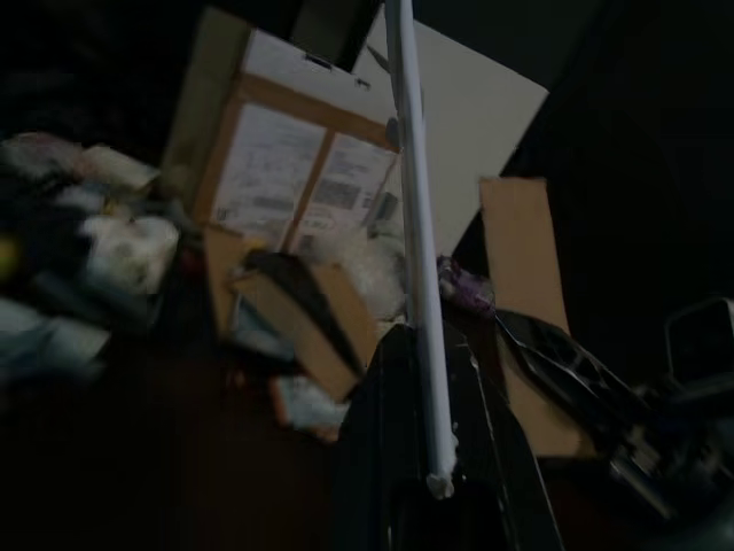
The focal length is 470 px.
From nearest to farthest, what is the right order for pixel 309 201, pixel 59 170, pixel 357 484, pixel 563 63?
pixel 357 484, pixel 59 170, pixel 309 201, pixel 563 63

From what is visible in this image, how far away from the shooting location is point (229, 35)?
435 mm

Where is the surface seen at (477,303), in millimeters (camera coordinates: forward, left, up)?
(692, -156, -45)

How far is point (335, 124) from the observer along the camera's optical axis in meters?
0.513

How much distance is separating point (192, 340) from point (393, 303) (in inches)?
8.39

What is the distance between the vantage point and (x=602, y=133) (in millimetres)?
911

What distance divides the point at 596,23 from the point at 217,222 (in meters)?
0.783

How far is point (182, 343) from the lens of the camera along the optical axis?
346 millimetres

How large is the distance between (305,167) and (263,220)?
75 mm

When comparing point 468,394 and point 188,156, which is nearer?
point 468,394

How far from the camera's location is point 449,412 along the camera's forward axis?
0.238 feet

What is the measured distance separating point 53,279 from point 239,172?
0.734 feet

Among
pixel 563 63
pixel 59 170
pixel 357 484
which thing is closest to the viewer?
pixel 357 484

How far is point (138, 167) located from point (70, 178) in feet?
0.270

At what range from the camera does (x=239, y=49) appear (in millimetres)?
428

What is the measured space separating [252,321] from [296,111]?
9.09 inches

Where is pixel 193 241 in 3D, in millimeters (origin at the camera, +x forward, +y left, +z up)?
(428, 162, 29)

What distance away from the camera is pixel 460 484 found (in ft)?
0.213

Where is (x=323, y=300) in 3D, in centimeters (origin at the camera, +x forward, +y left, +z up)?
(42.7, 4.3, -2.4)

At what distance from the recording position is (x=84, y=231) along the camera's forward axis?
0.310m

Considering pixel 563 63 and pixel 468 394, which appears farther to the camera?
pixel 563 63

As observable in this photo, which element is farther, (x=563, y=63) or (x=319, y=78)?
(x=563, y=63)

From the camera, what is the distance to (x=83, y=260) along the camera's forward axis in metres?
0.299
